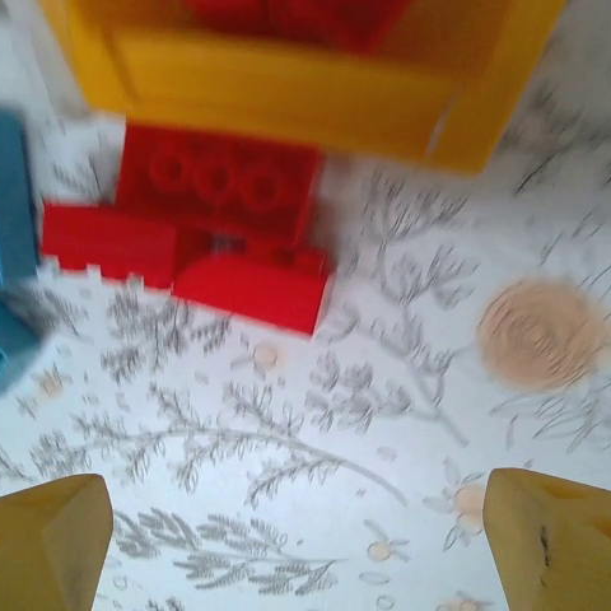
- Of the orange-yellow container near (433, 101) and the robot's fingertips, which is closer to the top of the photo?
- the orange-yellow container near (433, 101)
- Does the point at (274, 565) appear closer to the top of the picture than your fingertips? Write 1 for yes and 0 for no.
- 0
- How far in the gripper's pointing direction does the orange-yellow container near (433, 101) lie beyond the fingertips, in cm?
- 6.6 cm
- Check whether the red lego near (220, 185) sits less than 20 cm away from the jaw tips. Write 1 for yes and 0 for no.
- 1
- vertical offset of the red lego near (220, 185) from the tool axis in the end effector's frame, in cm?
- up: 3.8 cm
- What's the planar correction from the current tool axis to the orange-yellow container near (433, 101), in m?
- right: 0.035 m, up: 0.066 m
